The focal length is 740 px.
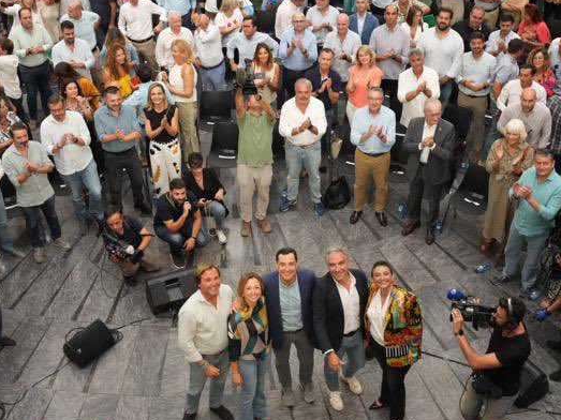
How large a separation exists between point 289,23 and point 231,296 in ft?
15.2

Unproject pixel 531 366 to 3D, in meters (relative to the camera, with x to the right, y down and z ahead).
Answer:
(1.85, 1.16, 5.38)

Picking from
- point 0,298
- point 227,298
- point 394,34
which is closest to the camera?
point 227,298

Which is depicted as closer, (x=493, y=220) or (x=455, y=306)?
(x=455, y=306)

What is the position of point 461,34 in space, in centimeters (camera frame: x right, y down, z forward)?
(229, -221, 928)

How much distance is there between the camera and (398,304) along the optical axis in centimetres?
473

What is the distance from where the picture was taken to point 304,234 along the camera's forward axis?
290 inches

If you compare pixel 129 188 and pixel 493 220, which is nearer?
pixel 493 220

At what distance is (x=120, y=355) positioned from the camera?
6.09 metres

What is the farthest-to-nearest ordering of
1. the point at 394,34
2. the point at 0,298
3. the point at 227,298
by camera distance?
the point at 394,34 → the point at 0,298 → the point at 227,298

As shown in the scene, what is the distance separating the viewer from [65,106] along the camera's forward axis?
7.06 metres

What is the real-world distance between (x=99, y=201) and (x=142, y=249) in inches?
37.2

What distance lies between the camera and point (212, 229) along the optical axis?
23.9 feet

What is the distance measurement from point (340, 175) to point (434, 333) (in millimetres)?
2586

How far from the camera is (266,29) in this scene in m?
9.76

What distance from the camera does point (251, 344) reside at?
4891 mm

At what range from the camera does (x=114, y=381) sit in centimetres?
583

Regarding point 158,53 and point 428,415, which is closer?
point 428,415

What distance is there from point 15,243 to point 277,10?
167 inches

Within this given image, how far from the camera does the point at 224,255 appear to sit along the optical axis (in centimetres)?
710

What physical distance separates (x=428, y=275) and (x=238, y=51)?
3.50 meters

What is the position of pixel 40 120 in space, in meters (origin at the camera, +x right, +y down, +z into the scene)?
(-2.92, -1.09, 9.10)

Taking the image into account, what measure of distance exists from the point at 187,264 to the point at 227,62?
2918 millimetres
